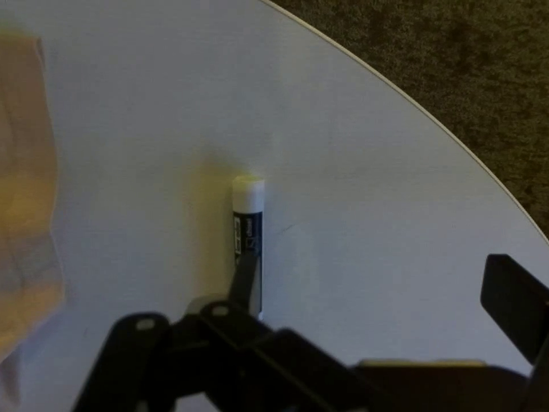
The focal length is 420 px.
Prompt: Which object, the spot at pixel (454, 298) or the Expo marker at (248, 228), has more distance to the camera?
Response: spot at pixel (454, 298)

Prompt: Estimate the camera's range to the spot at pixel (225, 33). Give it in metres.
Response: 0.224

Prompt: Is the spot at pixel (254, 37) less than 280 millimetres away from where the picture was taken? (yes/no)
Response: Yes.

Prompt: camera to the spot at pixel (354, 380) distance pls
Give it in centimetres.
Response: 7.9

